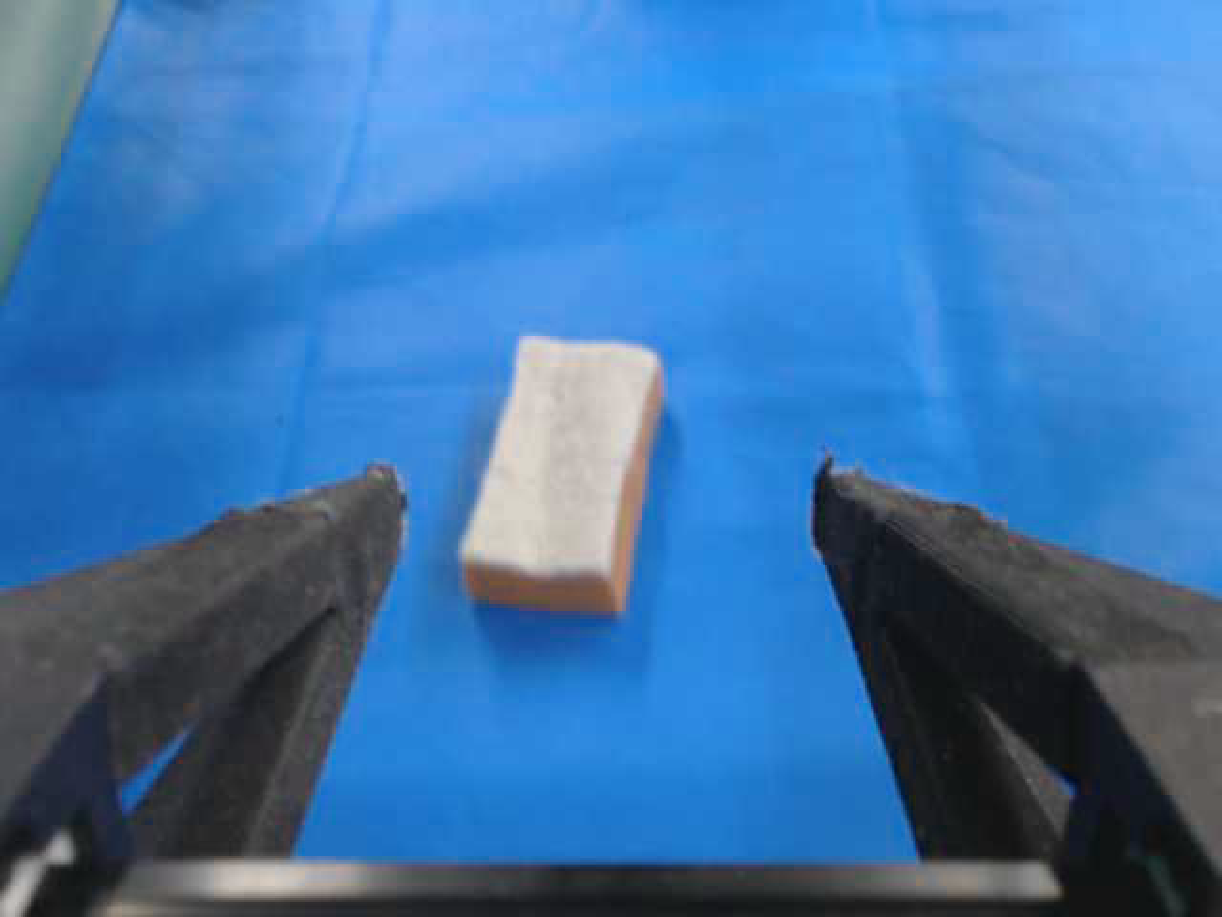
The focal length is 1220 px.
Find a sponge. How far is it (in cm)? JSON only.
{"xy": [548, 539], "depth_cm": 42.2}
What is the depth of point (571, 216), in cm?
55.6
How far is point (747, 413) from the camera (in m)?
0.48
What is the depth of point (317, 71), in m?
0.64
